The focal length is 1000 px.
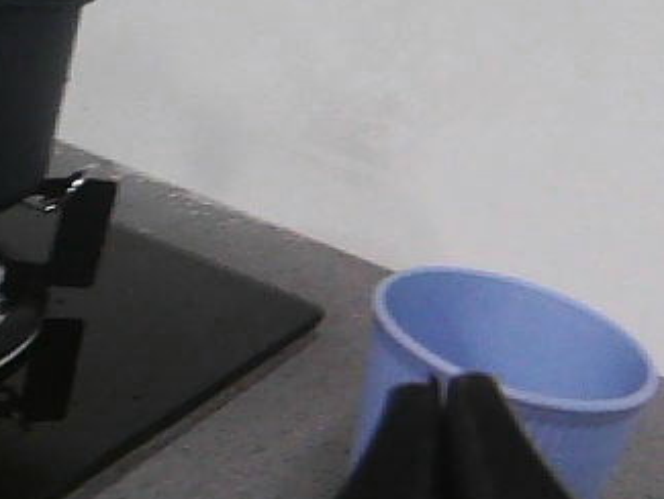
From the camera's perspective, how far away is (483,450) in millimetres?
92

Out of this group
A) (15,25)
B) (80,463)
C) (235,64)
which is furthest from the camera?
(235,64)

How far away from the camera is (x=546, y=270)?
55.9 centimetres

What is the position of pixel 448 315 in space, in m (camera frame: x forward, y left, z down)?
(0.337, -0.039, 0.022)

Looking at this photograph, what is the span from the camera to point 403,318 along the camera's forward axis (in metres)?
0.325

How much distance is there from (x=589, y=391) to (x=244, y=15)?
368 millimetres

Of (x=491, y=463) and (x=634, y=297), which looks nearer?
(x=491, y=463)

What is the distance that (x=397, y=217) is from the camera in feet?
1.933

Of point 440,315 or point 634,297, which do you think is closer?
point 440,315

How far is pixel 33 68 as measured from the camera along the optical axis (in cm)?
35.1

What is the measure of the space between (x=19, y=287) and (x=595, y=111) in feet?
0.976

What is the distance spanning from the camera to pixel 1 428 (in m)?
0.365

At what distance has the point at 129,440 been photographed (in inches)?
14.78

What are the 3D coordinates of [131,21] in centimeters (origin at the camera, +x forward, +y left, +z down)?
(63.2, 12.3, -14.1)

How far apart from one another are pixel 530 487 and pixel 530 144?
1.557ft

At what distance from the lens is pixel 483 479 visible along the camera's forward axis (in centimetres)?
8.8

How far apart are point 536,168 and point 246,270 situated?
0.167 m

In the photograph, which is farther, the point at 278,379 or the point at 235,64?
the point at 235,64

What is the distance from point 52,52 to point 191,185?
0.286m

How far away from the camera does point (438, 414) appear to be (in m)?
0.102

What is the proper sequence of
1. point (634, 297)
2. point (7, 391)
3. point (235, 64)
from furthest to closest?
point (235, 64), point (634, 297), point (7, 391)

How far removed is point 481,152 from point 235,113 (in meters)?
0.157

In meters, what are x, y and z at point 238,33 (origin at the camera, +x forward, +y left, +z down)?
(0.604, 0.056, -0.129)
